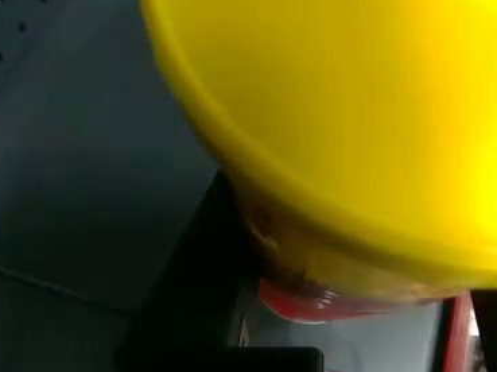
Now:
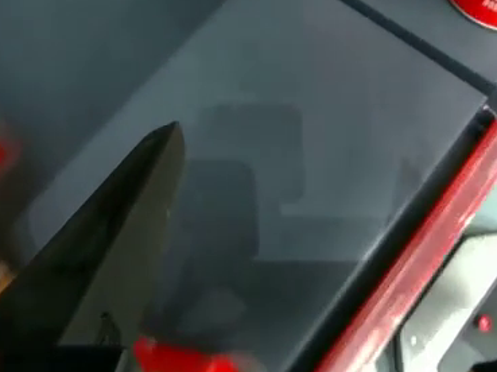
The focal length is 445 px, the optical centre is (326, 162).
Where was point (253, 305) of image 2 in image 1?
out of view
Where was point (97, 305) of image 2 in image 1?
on the gripper
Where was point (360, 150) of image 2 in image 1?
out of view
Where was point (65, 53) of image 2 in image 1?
out of view
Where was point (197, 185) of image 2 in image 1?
out of view
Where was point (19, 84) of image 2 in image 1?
out of view
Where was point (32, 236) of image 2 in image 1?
out of view
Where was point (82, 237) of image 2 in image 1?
on the gripper
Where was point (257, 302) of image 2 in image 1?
out of view
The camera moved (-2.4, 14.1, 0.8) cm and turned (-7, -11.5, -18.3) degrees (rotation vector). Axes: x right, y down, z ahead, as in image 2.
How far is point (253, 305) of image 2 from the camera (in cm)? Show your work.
In image 1: out of view, so can't triangulate
Estimated depth ≈ 18.2 cm
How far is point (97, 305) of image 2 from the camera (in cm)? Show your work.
In image 1: it moves with the camera, so can't triangulate
Estimated depth ≈ 7.7 cm
